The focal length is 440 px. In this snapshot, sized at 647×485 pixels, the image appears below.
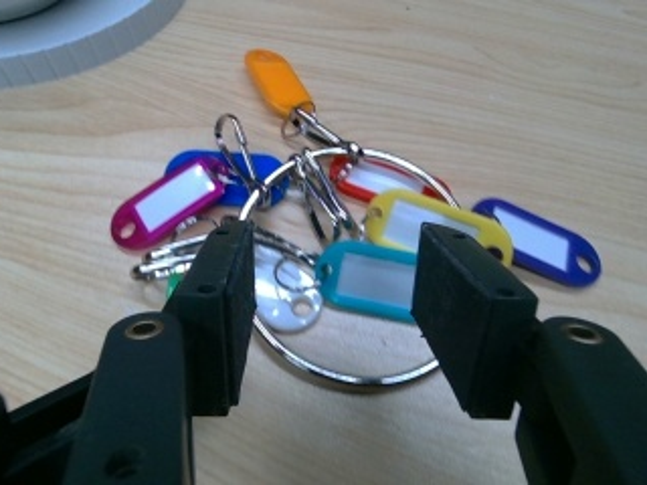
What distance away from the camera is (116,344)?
6.4 cm

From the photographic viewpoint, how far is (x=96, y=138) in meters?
0.18

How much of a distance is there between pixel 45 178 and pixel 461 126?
6.85 inches

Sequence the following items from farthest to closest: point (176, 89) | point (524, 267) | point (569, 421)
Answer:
point (176, 89) > point (524, 267) > point (569, 421)

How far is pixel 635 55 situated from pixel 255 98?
0.19m

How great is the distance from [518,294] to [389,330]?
2.76 inches

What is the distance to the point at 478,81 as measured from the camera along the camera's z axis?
20.9 cm

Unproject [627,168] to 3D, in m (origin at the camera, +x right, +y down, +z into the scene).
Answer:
(0.123, -0.030, 0.183)

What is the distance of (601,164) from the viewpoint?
0.18 metres

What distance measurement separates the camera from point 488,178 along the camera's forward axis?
17.8cm

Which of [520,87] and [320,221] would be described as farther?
[520,87]

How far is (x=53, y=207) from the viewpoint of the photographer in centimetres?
16.2

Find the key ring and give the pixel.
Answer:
[328, 378]

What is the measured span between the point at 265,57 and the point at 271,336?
13.6cm

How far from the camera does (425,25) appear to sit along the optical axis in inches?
9.10

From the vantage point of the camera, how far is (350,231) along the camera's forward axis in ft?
0.50

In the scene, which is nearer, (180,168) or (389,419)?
(389,419)

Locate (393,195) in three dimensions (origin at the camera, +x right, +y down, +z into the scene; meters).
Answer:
(0.023, -0.016, 0.148)
